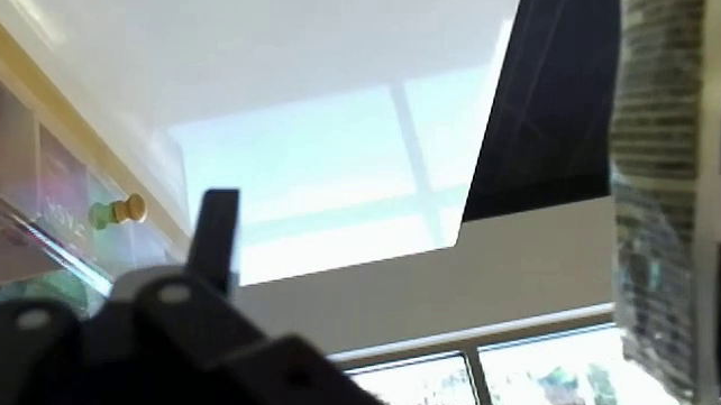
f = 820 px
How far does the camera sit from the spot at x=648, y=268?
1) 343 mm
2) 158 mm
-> 2
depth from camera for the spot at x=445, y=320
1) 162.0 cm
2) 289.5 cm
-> 2
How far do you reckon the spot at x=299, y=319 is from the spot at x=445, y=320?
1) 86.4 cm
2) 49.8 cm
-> 2
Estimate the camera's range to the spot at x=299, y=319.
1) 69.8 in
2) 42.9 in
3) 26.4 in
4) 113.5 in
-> 4
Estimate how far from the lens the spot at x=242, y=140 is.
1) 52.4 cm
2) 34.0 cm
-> 1
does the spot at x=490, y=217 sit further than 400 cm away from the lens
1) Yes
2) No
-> 2
